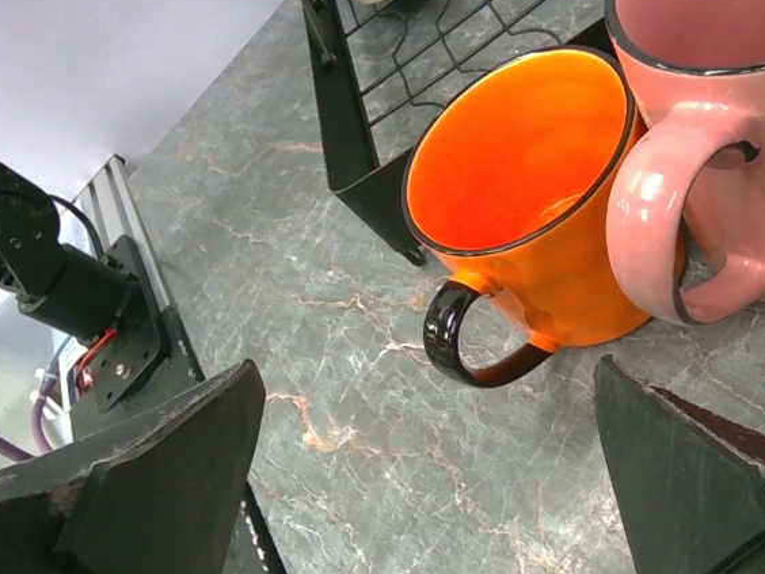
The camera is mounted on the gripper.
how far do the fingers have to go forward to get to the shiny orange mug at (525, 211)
11.9 centimeters
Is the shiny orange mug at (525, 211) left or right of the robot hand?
right
